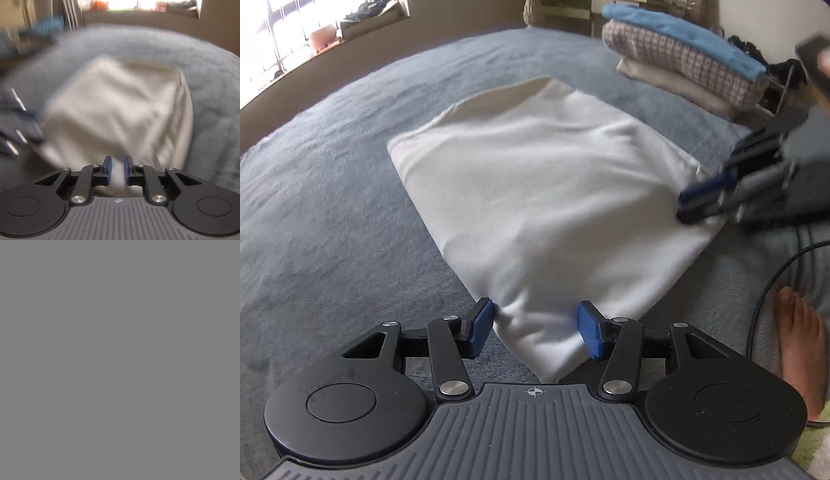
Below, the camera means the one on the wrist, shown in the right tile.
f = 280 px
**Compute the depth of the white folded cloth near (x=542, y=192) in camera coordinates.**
Its depth is about 179mm.

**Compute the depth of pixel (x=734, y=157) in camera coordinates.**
Its depth is about 164mm.

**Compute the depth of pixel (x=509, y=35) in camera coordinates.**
Its depth is about 683mm.

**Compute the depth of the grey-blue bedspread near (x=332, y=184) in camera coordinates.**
Its depth is about 263mm.

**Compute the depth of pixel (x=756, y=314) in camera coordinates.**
Its depth is about 156mm.

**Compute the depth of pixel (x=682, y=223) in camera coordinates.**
Its depth is about 177mm.

